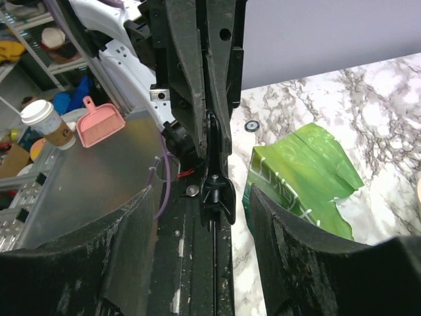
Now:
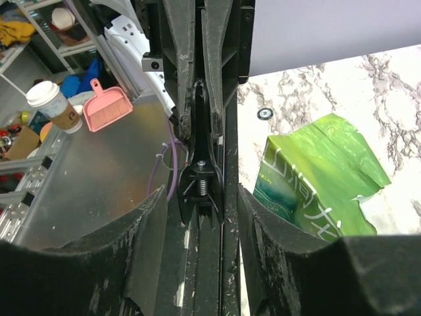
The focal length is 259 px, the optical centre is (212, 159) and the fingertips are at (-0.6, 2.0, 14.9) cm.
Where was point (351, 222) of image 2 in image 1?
[329, 221]
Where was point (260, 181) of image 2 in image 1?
[248, 188]
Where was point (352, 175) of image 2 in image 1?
[330, 179]
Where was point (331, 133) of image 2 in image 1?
[311, 142]
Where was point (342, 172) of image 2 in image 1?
[321, 177]
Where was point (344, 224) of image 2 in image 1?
[323, 223]
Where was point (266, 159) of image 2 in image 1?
[253, 168]
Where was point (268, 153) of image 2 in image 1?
[254, 162]
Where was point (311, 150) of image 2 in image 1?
[293, 158]
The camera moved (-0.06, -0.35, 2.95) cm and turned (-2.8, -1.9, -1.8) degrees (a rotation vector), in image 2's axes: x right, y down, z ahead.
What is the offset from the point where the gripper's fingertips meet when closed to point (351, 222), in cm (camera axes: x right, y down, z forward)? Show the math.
In image 1: (329, 221)
Lens distortion: small
With the camera's turn undone = (329, 221) rotated by (2.8, 1.9, 1.8) degrees = (336, 212)
Shift in x = 336 - 351 = -15 px
Pixels from centre = 336 - 212 = 124 px
Depth = (focal length · move right - pixels from centre · move ahead) / shift = (259 · (-0.06) - 124 · 2.95) / (-15) = (-15.54 - 365.8) / (-15) = -381.34 / (-15) = 25.4 cm
Right of the camera ≈ 13.8 cm
Down from the camera ≈ 6.2 cm
From the fingertips = (right, down, depth) - fingertips = (13.8, 6.2, 25.4) - (-0.6, 2.0, 14.9) = (14.4, 4.2, 10.5) cm
If I closed now, would that point be between the fingertips? no
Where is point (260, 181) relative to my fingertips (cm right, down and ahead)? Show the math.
In image 1: (248, 188)
Lens distortion: small
With the camera's turn undone = (248, 188) rotated by (2.8, 1.9, 1.8) degrees = (256, 177)
Shift in x = 256 - 260 = -4 px, too small to triangulate
Estimated depth ≈ 35.8 cm
Right of the camera = (x - centre x) · depth / focal length = (260 - 212) · 35.8 / 259 = 6.6 cm
Down from the camera = (y - centre y) · depth / focal length = (181 - 159) · 35.8 / 259 = 3.0 cm
From the fingertips = (right, down, depth) - fingertips = (6.6, 3.0, 35.8) - (-0.6, 2.0, 14.9) = (7.2, 1.0, 20.9) cm
If I closed now, would that point be between the fingertips? no
